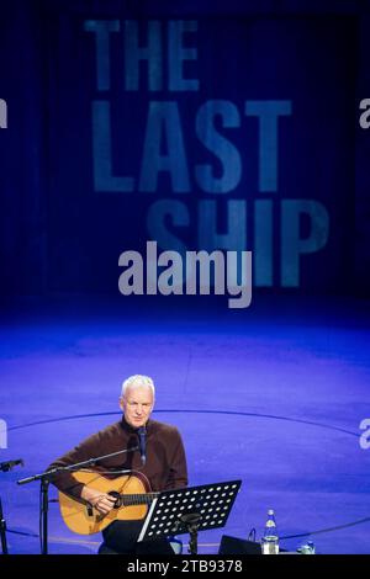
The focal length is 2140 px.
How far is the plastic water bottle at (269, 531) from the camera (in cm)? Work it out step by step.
Edge pixels: (270, 509), (270, 554)
True size parallel to the image plane ~ 24.4 cm
Size in the image = 554 - 509 = 45 px
Distance from the camera = focal length * true size / size in the image = 2140 * 24.4 / 45 = 1160.4 cm
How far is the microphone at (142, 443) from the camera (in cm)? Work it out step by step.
Edge pixels: (142, 426), (142, 464)
True size parallel to the image plane ~ 20.2 cm
Size in the image = 464 - 426 = 38 px
Distance from the camera = focal length * true size / size in the image = 2140 * 20.2 / 38 = 1137.6 cm
